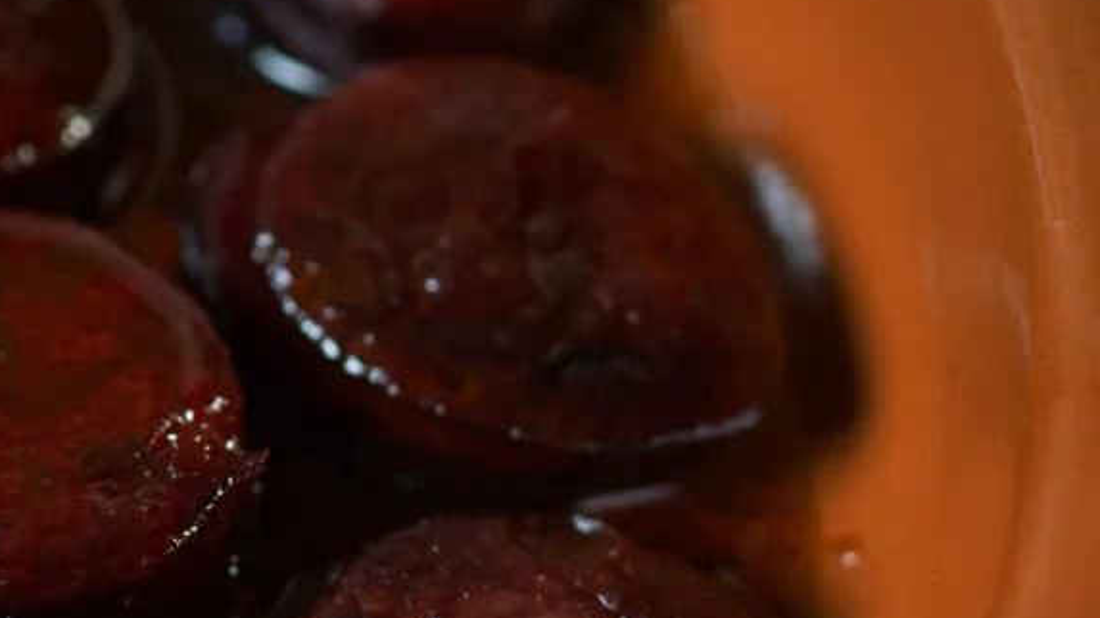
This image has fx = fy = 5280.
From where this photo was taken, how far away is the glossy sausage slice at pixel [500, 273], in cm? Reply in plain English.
From the viewpoint of this photo, the glossy sausage slice at pixel [500, 273] is 27.3 cm away.
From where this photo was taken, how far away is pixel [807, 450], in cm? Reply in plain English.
From the viewpoint of this photo, pixel [807, 450] is 27.6 cm away.
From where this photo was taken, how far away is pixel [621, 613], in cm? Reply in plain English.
From the viewpoint of this photo, pixel [621, 613] is 26.0 cm away.
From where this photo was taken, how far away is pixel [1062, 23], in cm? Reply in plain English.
From the viewpoint of this photo, pixel [1062, 23] is 26.6 cm away.
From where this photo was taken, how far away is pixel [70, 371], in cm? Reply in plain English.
From the viewpoint of this photo, pixel [70, 371] is 26.5 cm away.
